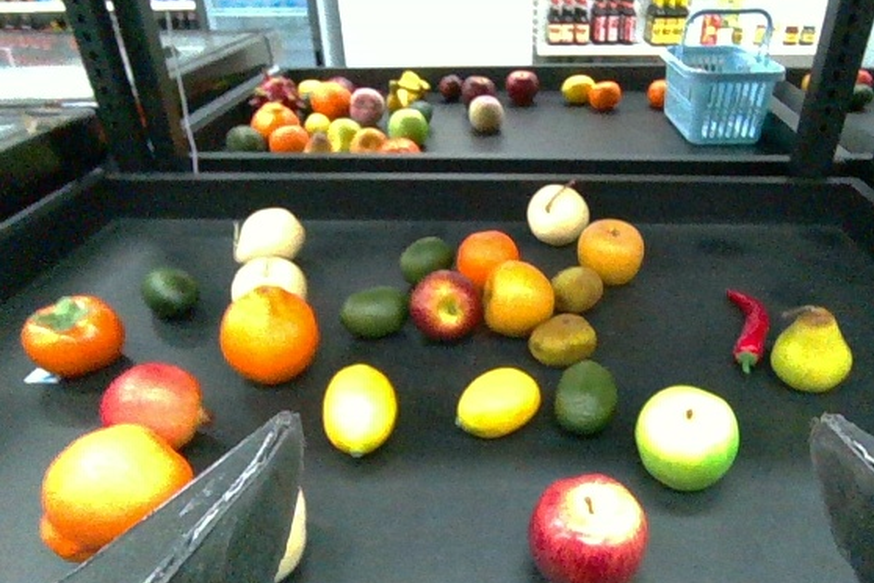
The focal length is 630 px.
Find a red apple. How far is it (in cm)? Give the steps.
Pixel: (588, 533)
Opposite edges: (534, 509), (639, 562)
Size in the image = √((639 − 534)² + (562 − 509)²) = 118 px
True size ≈ 8.4 cm
Distance from the camera = focal length × true size / size in the image = 630 × 8.4 / 118 = 44.8 cm
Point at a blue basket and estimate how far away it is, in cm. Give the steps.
Pixel: (724, 83)
Opposite edges: (666, 76), (783, 76)
Size in the image = 783 − 666 = 117 px
True size ≈ 27.7 cm
Distance from the camera = focal length × true size / size in the image = 630 × 27.7 / 117 = 149.2 cm
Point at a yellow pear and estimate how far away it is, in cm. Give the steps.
Pixel: (810, 350)
Opposite edges: (811, 306), (811, 392)
Size in the image = 392 − 306 = 86 px
True size ≈ 9.5 cm
Distance from the camera = focal length × true size / size in the image = 630 × 9.5 / 86 = 69.6 cm
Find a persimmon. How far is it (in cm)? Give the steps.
Pixel: (71, 334)
Opposite edges: (55, 302), (90, 372)
Size in the image = √((90 − 55)² + (372 − 302)²) = 78 px
True size ≈ 8.3 cm
Distance from the camera = focal length × true size / size in the image = 630 × 8.3 / 78 = 67.0 cm
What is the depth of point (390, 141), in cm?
131.4
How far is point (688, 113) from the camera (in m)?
1.469
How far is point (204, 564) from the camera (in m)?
0.072
